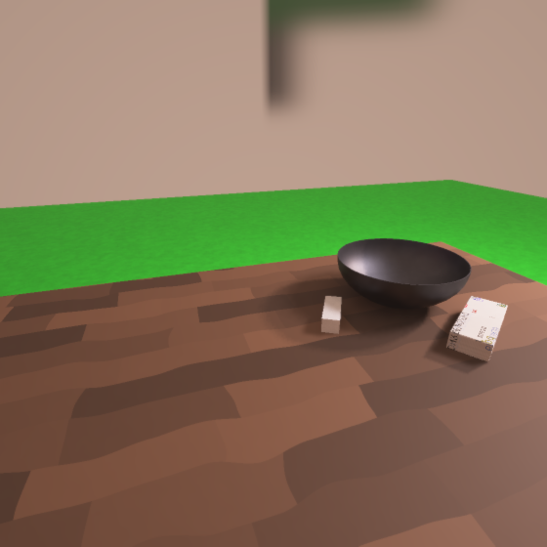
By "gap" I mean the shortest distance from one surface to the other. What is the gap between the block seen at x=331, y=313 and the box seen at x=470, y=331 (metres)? 0.123m.
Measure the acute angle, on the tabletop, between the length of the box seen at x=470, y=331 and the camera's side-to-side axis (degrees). 51°.
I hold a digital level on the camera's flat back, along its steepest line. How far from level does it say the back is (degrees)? 66°.
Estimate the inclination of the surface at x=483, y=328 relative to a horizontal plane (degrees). 0°.
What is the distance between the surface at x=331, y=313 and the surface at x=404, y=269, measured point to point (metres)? 0.201m.
